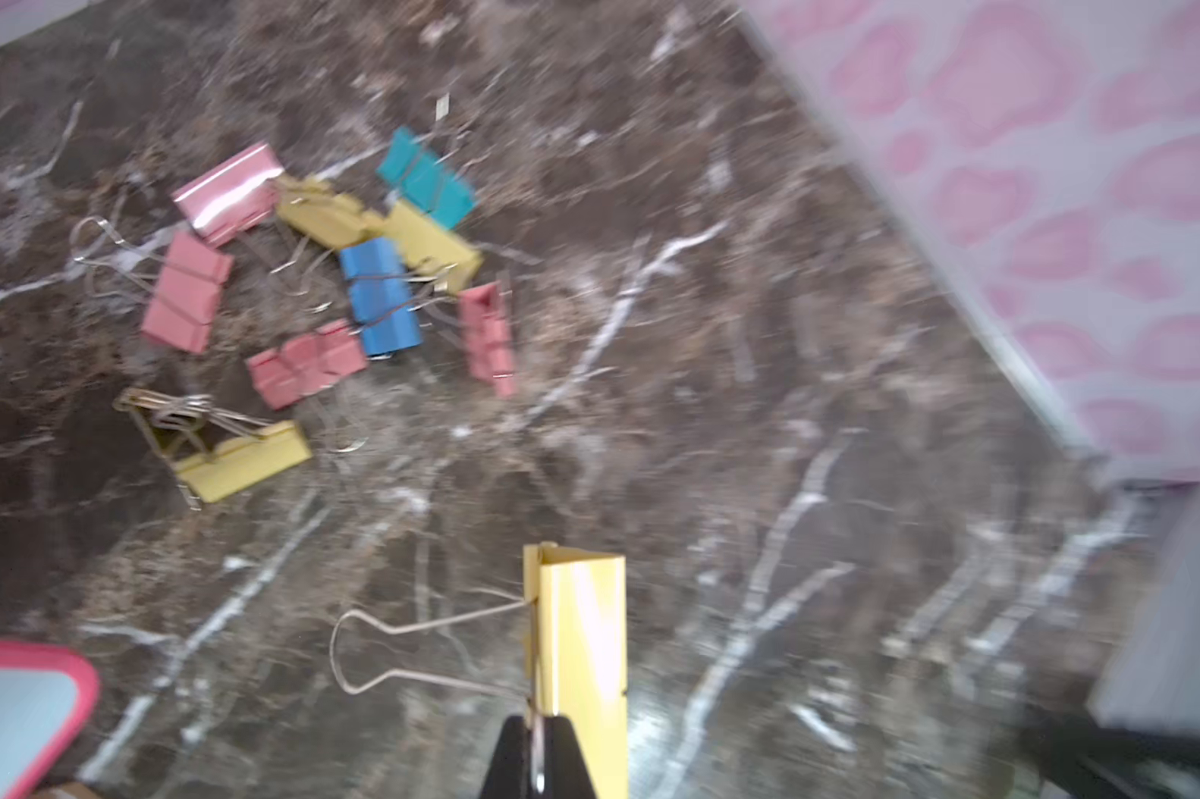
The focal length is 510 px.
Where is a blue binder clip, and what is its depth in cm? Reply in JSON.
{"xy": [419, 178], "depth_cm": 28.0}
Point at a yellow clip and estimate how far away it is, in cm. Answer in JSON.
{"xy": [429, 248], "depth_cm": 27.3}
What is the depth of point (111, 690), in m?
0.224
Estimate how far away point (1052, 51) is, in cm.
33.5
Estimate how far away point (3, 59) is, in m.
0.254
